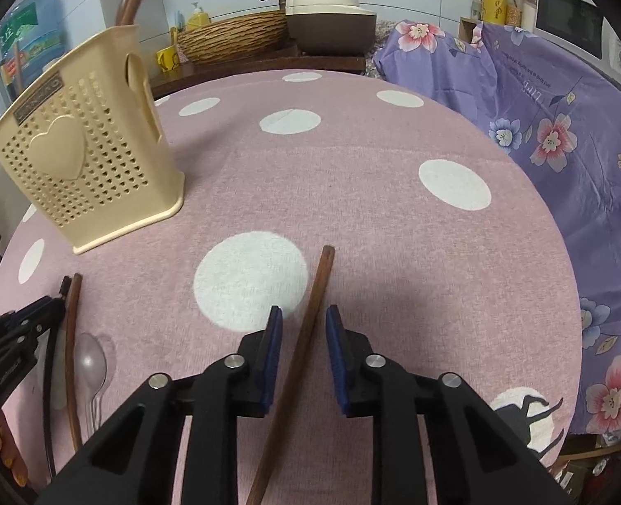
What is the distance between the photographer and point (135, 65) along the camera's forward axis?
0.346 feet

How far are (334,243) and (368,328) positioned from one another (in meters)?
0.058

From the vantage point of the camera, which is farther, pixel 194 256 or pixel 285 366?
pixel 194 256

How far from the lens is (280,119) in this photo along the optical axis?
268 mm

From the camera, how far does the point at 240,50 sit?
1.729ft

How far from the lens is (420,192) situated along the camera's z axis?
0.605ft

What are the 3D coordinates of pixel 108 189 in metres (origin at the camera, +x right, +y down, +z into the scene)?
(-0.151, -0.047, 0.141)

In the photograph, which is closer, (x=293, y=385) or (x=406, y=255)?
(x=293, y=385)

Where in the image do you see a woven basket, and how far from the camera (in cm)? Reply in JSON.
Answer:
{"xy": [237, 36], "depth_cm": 48.4}

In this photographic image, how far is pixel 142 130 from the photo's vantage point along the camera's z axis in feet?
0.415

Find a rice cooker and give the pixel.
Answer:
(327, 20)

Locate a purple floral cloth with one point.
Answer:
(551, 119)

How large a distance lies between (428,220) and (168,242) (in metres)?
0.190

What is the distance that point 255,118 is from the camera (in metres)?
0.276

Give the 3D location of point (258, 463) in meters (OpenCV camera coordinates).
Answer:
(-0.024, 0.100, 0.087)

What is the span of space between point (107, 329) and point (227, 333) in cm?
9.4

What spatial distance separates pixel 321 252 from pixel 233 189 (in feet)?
0.312

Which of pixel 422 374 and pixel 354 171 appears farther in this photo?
pixel 354 171

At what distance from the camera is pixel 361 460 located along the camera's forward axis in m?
0.087

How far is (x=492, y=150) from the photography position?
22.6 centimetres
